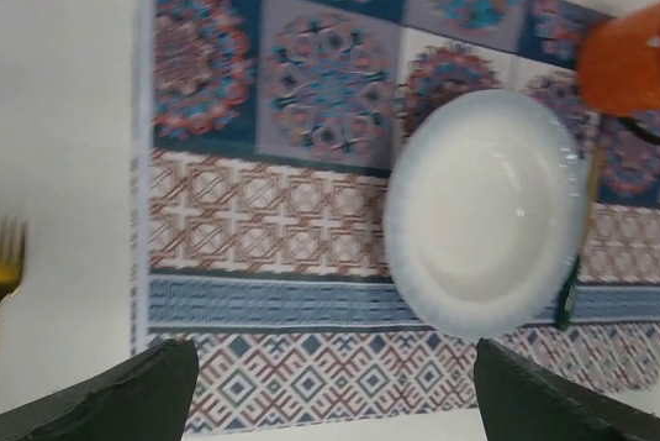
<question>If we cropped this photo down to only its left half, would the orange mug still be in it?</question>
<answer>No.</answer>
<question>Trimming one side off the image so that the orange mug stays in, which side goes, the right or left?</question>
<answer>Left.</answer>
